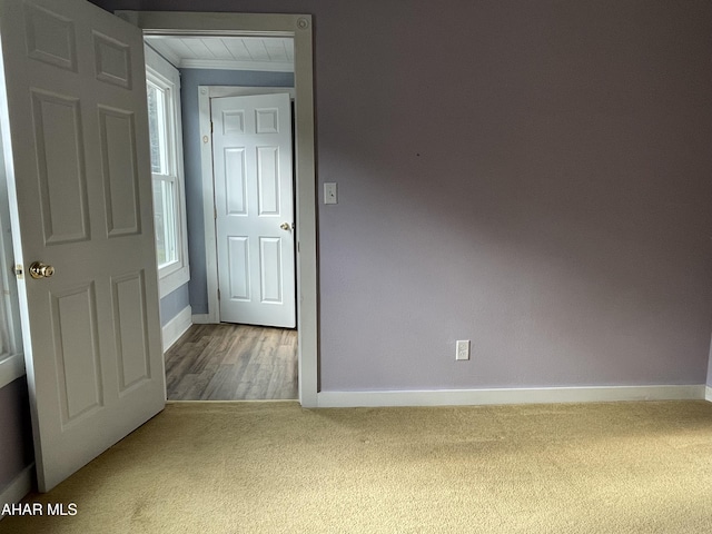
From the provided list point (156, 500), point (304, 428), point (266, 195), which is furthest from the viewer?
point (266, 195)

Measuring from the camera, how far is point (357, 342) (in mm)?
2537

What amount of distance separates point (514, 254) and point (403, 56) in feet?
3.87

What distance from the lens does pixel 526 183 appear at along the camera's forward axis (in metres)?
2.45

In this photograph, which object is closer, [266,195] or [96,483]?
[96,483]

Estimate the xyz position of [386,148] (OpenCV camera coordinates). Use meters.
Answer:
(0.16, -0.61, 2.39)

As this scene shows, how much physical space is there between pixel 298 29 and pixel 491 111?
1.05 m

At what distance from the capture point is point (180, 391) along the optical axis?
280 cm

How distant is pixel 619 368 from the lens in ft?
8.69

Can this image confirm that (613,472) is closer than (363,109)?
Yes

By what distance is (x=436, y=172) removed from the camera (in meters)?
2.42

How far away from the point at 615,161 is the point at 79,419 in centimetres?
286

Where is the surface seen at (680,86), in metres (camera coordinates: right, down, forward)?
(1.70, -0.95, 2.44)

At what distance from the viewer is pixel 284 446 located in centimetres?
218

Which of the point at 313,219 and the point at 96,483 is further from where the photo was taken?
the point at 313,219

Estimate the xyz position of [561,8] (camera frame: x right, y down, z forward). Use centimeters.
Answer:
(103, -130, 234)

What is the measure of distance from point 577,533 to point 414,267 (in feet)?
4.44

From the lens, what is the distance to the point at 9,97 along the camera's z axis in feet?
5.28

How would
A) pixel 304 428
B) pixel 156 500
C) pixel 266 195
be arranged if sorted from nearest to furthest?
pixel 156 500 < pixel 304 428 < pixel 266 195

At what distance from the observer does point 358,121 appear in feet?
7.75

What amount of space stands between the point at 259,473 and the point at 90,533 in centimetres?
63

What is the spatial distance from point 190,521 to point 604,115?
8.75 feet

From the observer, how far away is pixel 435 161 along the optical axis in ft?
7.91
